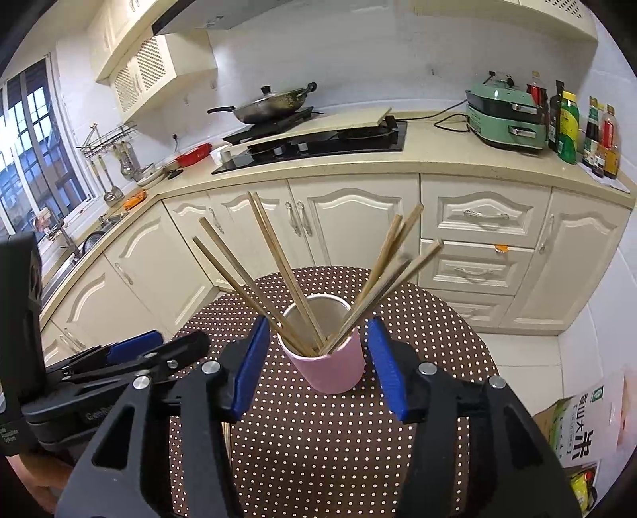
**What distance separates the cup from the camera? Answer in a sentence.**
From the lens, the cup is about 22.4 cm away.

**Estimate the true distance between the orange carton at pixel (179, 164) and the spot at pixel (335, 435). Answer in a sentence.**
I can't find the orange carton in this picture.

